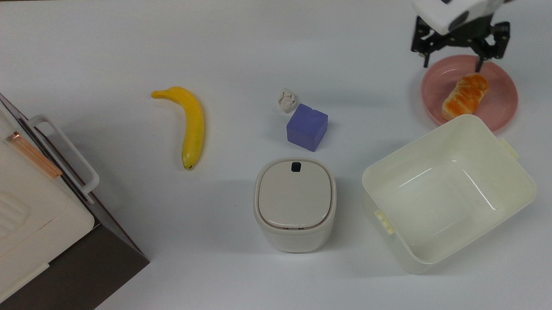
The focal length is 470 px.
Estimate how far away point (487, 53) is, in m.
0.750
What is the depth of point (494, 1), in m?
0.612
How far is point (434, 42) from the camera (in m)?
0.748
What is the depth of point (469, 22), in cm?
65.3
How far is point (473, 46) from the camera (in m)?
0.728
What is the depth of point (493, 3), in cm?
61.5
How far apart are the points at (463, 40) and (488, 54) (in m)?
0.058
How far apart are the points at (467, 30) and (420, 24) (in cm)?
7.9
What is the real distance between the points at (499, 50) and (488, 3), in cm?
13.6
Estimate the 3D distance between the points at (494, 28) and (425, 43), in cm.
11.0
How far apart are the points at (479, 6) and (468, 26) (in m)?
0.055
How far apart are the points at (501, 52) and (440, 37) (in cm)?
10.0
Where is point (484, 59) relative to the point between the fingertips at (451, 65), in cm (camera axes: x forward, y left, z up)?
-4.5, -4.2, -0.1
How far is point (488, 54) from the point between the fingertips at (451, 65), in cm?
7.0
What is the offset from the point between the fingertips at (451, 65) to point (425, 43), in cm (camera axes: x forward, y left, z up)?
-4.0, 5.2, 2.7
